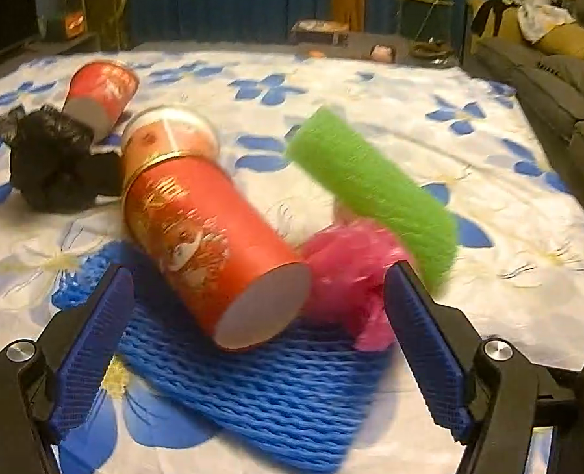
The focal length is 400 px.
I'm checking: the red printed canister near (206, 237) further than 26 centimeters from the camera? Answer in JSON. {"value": false}
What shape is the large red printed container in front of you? A cylinder.
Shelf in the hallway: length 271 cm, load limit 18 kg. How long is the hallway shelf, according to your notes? 271 cm
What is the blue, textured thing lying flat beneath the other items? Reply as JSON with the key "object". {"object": "cloth"}
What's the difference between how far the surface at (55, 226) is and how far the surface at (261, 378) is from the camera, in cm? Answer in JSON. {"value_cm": 7.4}
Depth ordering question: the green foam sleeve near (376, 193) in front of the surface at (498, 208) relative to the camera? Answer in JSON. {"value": true}
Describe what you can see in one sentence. Between my gripper's two fingers, a red printed canister and a crumpled pink item lie near a blue textured cloth and a green foam-like piece, on a white cover with blue flowers, with another red container and a crumpled black item to the left.
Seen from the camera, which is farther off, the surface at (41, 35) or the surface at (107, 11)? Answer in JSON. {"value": "surface at (107, 11)"}
